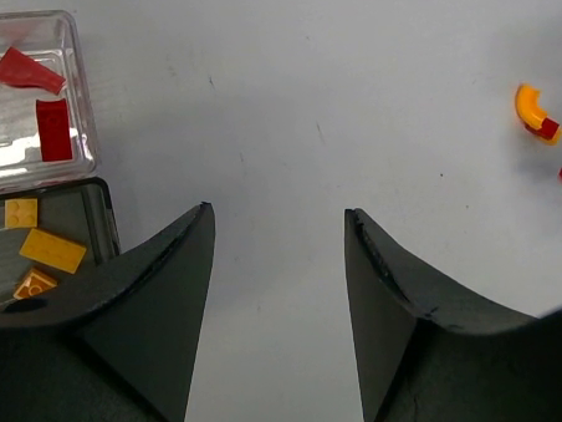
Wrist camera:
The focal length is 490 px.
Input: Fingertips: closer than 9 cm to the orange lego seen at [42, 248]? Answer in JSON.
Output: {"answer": false}
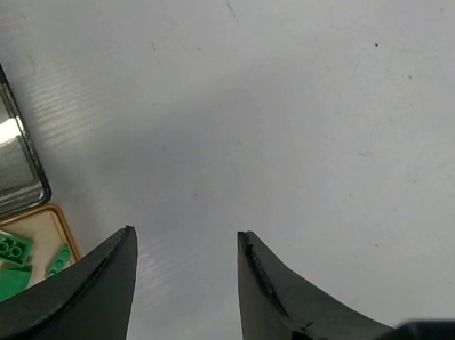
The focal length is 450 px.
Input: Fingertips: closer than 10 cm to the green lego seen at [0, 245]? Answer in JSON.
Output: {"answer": false}
